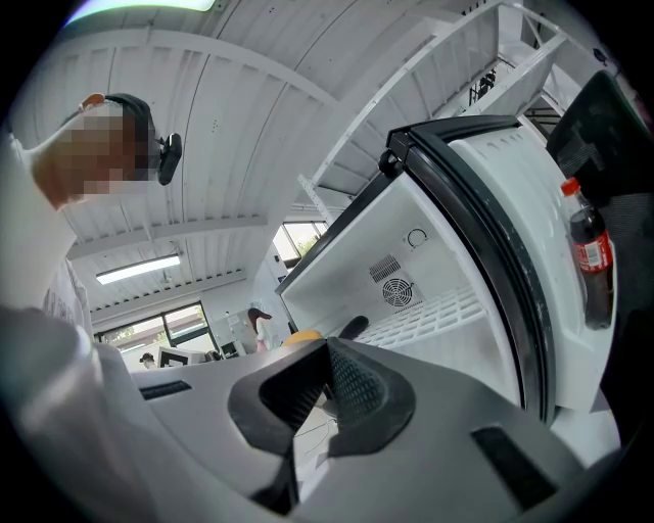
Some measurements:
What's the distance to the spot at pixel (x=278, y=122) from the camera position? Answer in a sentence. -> It's 1.177 m away.
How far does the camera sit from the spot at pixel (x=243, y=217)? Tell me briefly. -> 2.063 m.
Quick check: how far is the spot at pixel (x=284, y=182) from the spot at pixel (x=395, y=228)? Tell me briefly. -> Best guess: 2.044 m.
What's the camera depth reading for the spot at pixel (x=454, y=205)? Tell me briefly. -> Somewhere near 0.108 m.
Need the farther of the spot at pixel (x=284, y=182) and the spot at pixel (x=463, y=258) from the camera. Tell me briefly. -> Looks like the spot at pixel (x=284, y=182).
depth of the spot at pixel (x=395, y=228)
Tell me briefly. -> Close to 0.315 m.
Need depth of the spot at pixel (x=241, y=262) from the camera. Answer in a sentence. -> I'd estimate 3.044 m.
